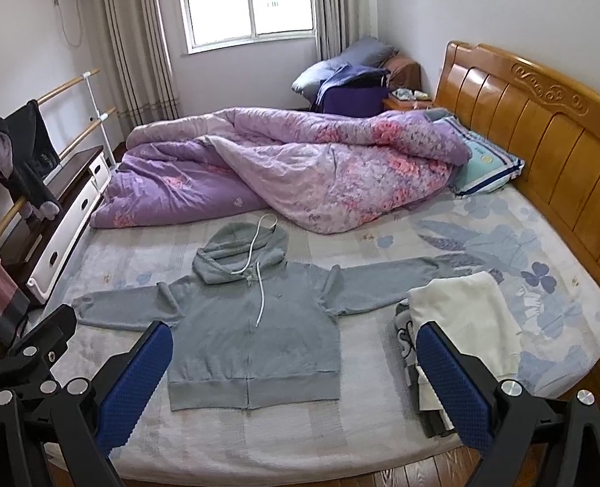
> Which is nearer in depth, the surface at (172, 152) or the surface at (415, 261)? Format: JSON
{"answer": "surface at (415, 261)"}
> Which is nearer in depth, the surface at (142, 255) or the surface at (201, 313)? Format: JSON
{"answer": "surface at (201, 313)"}
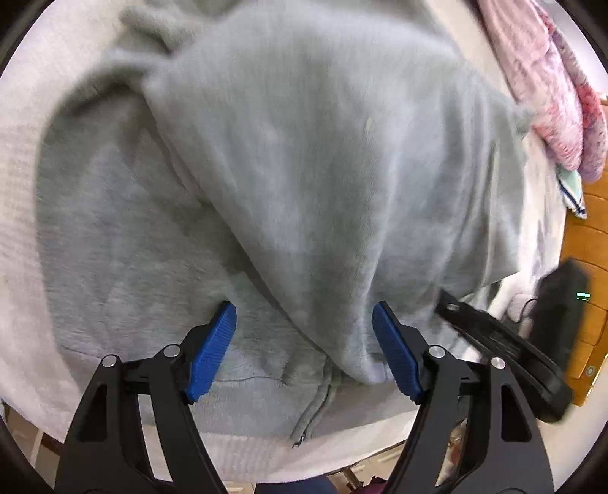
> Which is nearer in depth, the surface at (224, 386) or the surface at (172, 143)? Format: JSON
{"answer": "surface at (172, 143)"}
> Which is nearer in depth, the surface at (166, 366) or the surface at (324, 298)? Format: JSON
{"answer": "surface at (166, 366)"}
